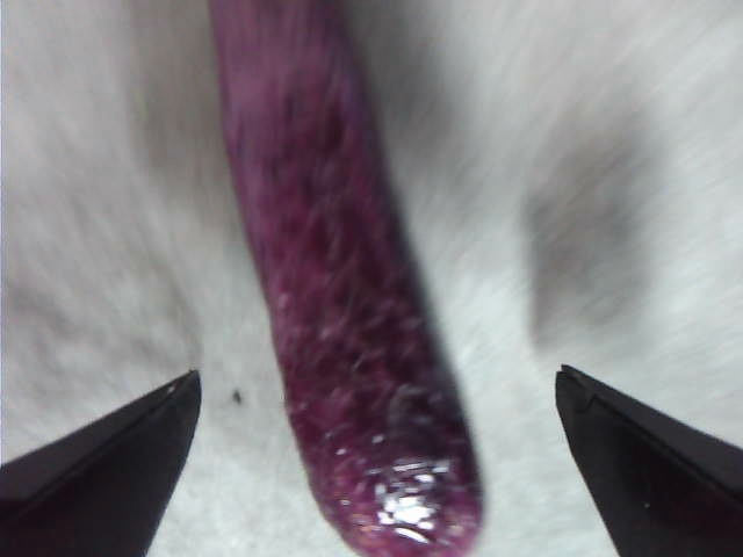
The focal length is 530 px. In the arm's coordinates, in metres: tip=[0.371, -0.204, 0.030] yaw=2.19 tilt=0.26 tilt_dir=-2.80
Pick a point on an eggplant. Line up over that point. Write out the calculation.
Eggplant: pixel (336, 302)
Spot straight below the gripper: (379, 385)
Gap right in the image: about -0.010 m
Gap up in the image: about 0.026 m
Image right, in the arm's axes = (cos(yaw), sin(yaw)) = (cos(2.19), sin(2.19)) = (-0.580, 0.814)
Image up, in the arm's axes = (-sin(yaw), cos(yaw)) = (-0.814, -0.580)
Move = gap right * image right + gap up * image up = -0.010 * (-0.580, 0.814) + 0.026 * (-0.814, -0.580) = (-0.015, -0.023) m
Target = tip + move = (0.371, -0.204) + (-0.015, -0.023) = (0.356, -0.227) m
Length of the move = sqrt((-0.015)^2 + (-0.023)^2) = 0.027 m
Lined up before moving (within 0.02 m)? 0.027 >= 0.02, so no
